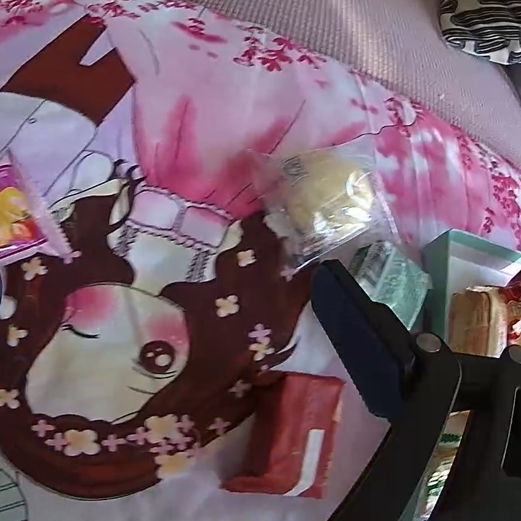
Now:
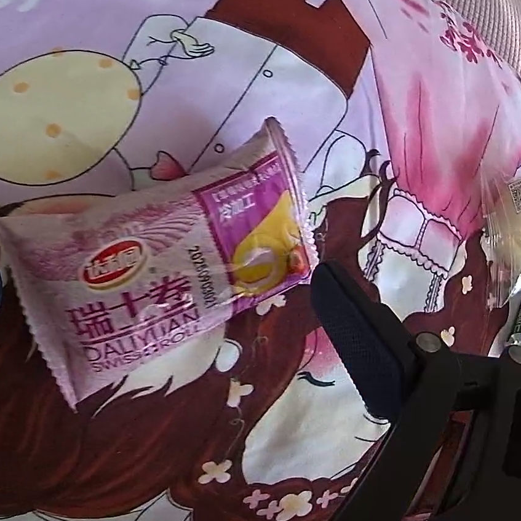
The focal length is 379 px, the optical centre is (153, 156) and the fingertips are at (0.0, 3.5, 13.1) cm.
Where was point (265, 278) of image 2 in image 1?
out of view
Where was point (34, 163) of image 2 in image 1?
out of view
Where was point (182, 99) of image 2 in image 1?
out of view
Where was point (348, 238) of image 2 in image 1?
[96, 226]
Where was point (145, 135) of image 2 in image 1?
out of view
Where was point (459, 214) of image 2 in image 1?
[231, 199]
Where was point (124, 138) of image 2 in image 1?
out of view
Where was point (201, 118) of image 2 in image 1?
out of view
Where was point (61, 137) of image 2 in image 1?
out of view
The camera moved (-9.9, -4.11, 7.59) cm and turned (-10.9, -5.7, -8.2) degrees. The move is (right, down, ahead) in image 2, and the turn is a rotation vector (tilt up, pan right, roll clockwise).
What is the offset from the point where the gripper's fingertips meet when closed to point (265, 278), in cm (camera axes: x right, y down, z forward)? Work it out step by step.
Match in image 1: out of view, so can't triangulate
Depth by eye ~ 10.9 cm
Right of the camera ~ 3.5 cm
Down from the camera ~ 3.8 cm
Offset = (right, down, depth) - fingertips = (3.5, 3.8, 10.9) - (0.0, 3.5, 13.1) = (3.5, 0.3, -2.2) cm
Is that point where the fingertips would close? maybe
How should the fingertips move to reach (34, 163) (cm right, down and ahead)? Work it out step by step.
Match in image 1: out of view, so can't triangulate
Depth by eye ~ 13.6 cm
Right of the camera = (x - centre x) * depth / focal length = (34 - 153) * 13.6 / 379 = -4.3 cm
Down from the camera = (y - centre y) * depth / focal length = (163 - 156) * 13.6 / 379 = 0.3 cm
Offset = (right, down, depth) - fingertips = (-4.3, 0.3, 13.6) - (0.0, 3.5, 13.1) = (-4.3, -3.2, 0.5) cm
Is that point where the fingertips would close? no
